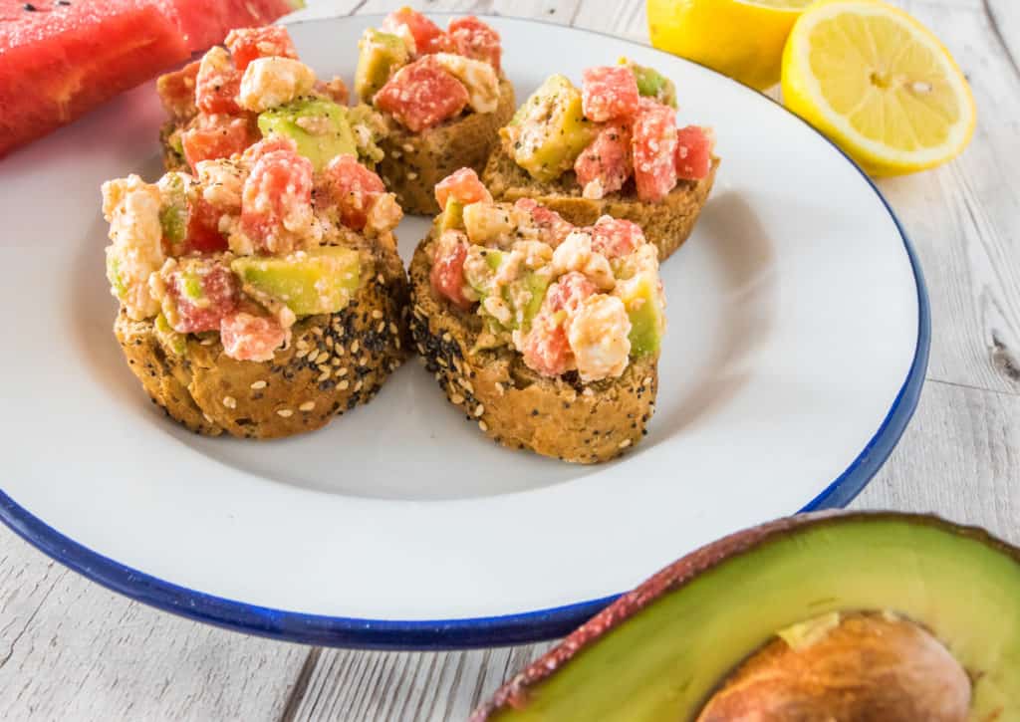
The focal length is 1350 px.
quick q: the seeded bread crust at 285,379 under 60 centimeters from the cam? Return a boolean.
true

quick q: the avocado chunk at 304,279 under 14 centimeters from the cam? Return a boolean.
false

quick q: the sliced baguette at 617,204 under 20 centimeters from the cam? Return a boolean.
false

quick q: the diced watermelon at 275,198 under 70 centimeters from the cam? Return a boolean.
true

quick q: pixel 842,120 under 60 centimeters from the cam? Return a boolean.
true

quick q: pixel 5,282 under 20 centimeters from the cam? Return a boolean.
false

